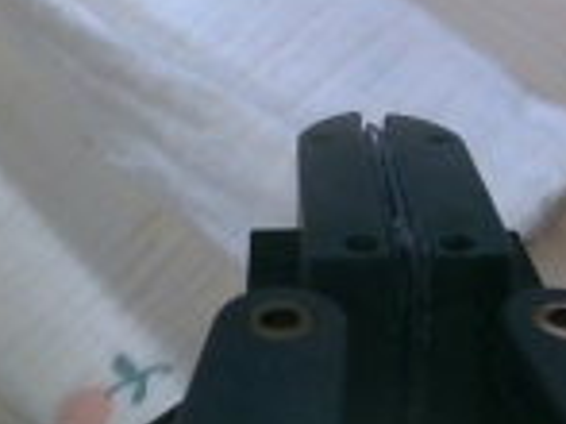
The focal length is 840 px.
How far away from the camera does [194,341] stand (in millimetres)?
194

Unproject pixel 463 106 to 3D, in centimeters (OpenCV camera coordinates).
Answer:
(4.5, -2.7, 20.8)

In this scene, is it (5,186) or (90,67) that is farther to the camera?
(5,186)

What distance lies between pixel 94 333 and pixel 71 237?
0.029m

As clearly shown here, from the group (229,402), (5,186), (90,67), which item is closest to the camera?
(229,402)

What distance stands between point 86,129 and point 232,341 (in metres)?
0.179

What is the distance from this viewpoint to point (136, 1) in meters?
0.250

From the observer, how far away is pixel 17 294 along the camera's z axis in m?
0.209

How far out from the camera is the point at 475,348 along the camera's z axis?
78 mm

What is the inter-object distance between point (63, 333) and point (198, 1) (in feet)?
0.345

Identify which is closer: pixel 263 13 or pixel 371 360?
pixel 371 360

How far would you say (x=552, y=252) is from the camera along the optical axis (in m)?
0.193

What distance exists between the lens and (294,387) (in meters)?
0.063

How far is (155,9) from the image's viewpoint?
0.247 m

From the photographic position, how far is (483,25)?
0.237 metres

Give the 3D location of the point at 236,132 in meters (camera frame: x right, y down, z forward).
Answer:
(-0.010, -0.017, 0.179)
